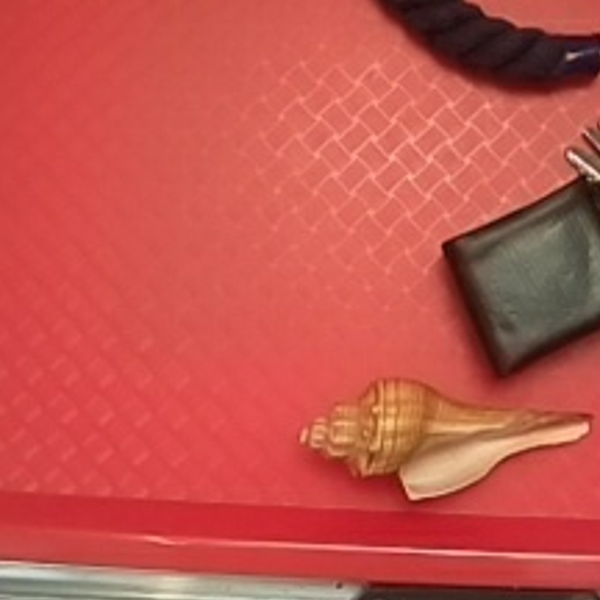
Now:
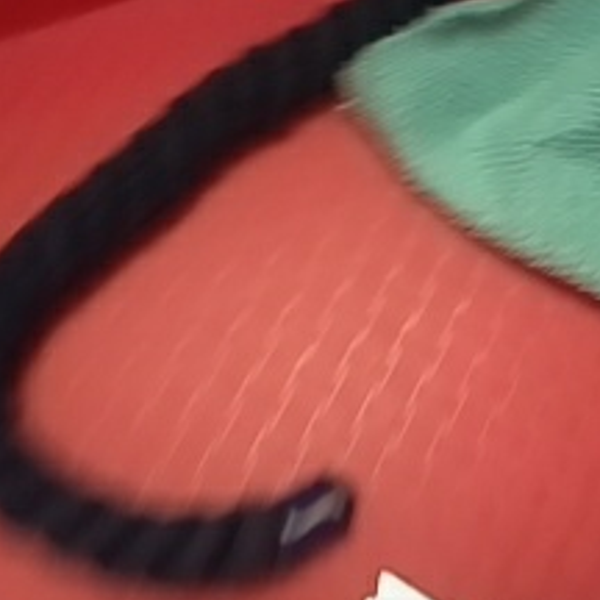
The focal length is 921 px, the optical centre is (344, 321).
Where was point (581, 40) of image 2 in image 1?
out of view
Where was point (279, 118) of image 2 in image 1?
out of view
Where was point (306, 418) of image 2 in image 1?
[590, 2]
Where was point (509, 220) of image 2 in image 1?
out of view
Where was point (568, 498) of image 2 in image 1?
out of view
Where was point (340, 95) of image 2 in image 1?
out of view
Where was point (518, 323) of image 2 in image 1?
out of view
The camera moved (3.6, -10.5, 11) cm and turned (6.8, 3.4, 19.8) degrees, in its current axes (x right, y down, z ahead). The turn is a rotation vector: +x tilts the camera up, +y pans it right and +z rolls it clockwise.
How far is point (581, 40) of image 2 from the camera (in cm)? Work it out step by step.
Match in image 1: out of view, so can't triangulate
Depth by eye: about 20.3 cm
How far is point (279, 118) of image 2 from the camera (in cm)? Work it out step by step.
Match in image 1: out of view, so can't triangulate
Depth by eye: about 20.4 cm
